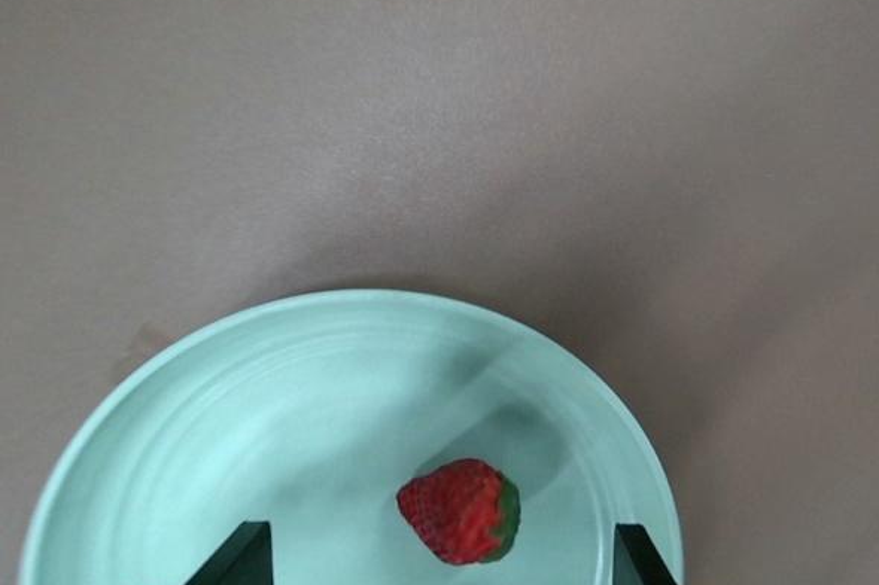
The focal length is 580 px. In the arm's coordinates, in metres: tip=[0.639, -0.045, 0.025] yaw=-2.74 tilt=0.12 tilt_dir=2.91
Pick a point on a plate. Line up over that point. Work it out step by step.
Plate: pixel (224, 416)
Where the gripper would land: (444, 523)
Offset right in the picture ≈ -0.066 m
Offset up in the picture ≈ 0.030 m
Picture right, in the arm's axes = (cos(yaw), sin(yaw)) = (cos(-2.74), sin(-2.74)) = (-0.920, -0.391)
Picture up, in the arm's axes = (-sin(yaw), cos(yaw)) = (0.391, -0.920)
Move = offset right · picture right + offset up · picture up = -0.066 · (-0.920, -0.391) + 0.030 · (0.391, -0.920) = (0.072, -0.002) m
Goal = tip + move = (0.639, -0.045) + (0.072, -0.002) = (0.711, -0.047) m
Length of the move = √(0.072² + (-0.002)²) = 0.072 m
Lined up before the move (within 0.02 m)? 0.072 ≥ 0.02, so no
